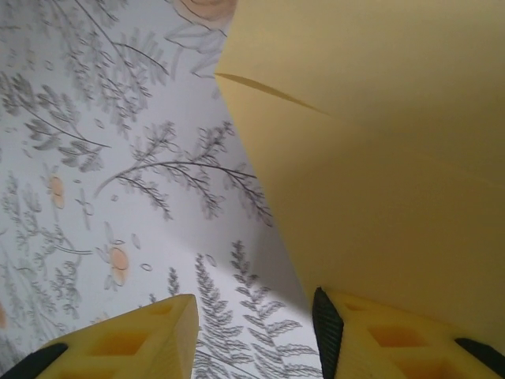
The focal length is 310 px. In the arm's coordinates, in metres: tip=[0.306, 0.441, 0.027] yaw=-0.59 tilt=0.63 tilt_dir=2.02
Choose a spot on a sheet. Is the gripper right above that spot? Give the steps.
Sheet: at (379, 157)
Where the gripper would land: (275, 292)
Offset right in the image: about 0.032 m
Offset up in the image: about 0.044 m
Image right, in the arm's axes = (cos(yaw), sin(yaw)) = (cos(-0.59), sin(-0.59)) = (0.831, -0.556)
Image up, in the arm's axes = (-sin(yaw), cos(yaw)) = (0.556, 0.831)
Move = offset right * image right + offset up * image up = 0.032 * (0.831, -0.556) + 0.044 * (0.556, 0.831) = (0.051, 0.019) m
Goal = tip + move = (0.306, 0.441) + (0.051, 0.019) = (0.357, 0.460) m
Length of the move = sqrt(0.051^2 + 0.019^2) = 0.054 m
Lined up (within 0.02 m)? 0.054 >= 0.02, so no
